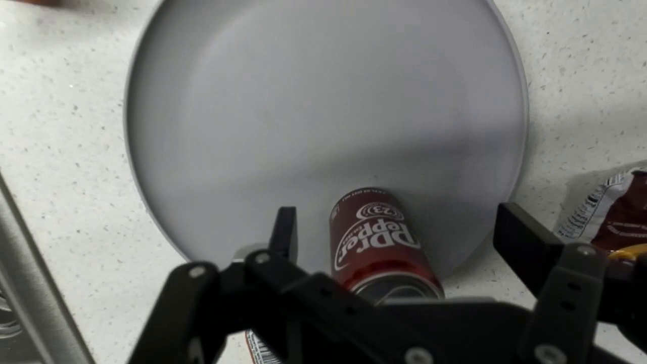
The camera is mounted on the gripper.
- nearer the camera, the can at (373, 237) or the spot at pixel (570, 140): can at (373, 237)
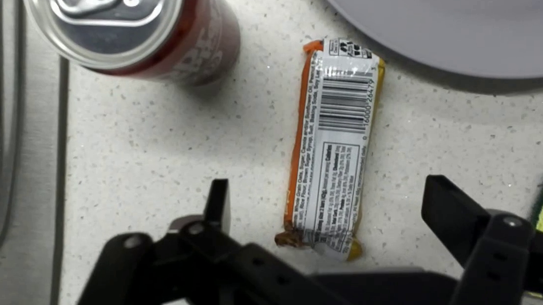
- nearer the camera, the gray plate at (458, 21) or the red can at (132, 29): red can
